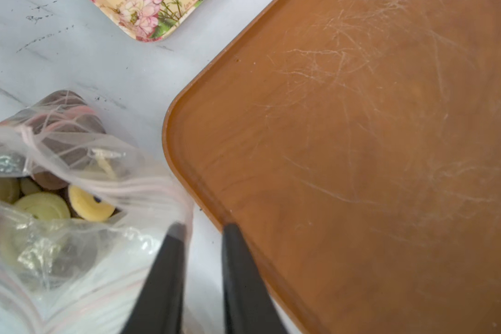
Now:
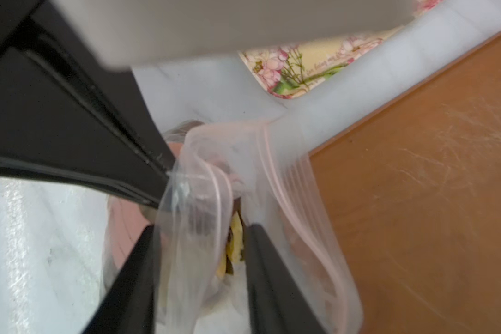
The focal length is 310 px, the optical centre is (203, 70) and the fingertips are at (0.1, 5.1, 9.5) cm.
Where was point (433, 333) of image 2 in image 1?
[340, 219]
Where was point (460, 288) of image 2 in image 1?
[365, 168]
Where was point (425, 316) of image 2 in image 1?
[330, 205]
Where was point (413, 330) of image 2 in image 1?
[320, 221]
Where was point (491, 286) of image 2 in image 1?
[398, 155]
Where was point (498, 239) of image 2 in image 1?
[403, 107]
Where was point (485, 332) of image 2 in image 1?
[395, 201]
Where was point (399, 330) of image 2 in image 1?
[305, 226]
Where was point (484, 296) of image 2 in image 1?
[392, 168]
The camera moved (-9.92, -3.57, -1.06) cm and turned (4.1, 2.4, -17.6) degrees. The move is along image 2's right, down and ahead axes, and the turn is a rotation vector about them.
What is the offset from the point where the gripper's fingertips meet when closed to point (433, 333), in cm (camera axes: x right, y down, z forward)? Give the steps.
In image 1: (340, 219)
Lens distortion: small
Without the rotation = (340, 219) rotated by (-4.1, -2.4, 17.6) degrees = (274, 279)
Parallax in x = 274 - 433 = -159 px
Pixels from centre = 274 - 203 = 71 px
Depth = (focal length * move right - pixels from centre * move ahead) / parallax = (310 * (-9.92) - 71 * (-1.06)) / (-159) = (-3075.2 - (-75.26)) / (-159) = -2999.94 / (-159) = 18.9 cm
Right of the camera ≈ 14.0 cm
Down from the camera ≈ 15.0 cm
Offset = (right, down, depth) - fingertips = (14.0, 15.0, 18.9) - (0.1, 5.1, 9.5) = (13.9, 9.9, 9.4) cm
Would closing now pinch that exact spot? no
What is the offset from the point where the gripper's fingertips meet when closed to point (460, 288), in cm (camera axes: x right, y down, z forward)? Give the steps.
In image 1: (365, 168)
Lens distortion: small
Without the rotation = (365, 168) rotated by (-4.1, -2.4, 17.6) degrees = (313, 234)
Parallax in x = 313 - 460 = -147 px
Pixels from centre = 313 - 203 = 110 px
Depth = (focal length * move right - pixels from centre * move ahead) / parallax = (310 * (-9.92) - 110 * (-1.06)) / (-147) = (-3075.2 - (-116.6)) / (-147) = -2958.6 / (-147) = 20.1 cm
Right of the camera ≈ 16.7 cm
Down from the camera ≈ 13.2 cm
Offset = (right, down, depth) - fingertips = (16.7, 13.2, 20.1) - (0.1, 5.1, 9.5) = (16.6, 8.1, 10.6) cm
Would closing now pinch that exact spot? no
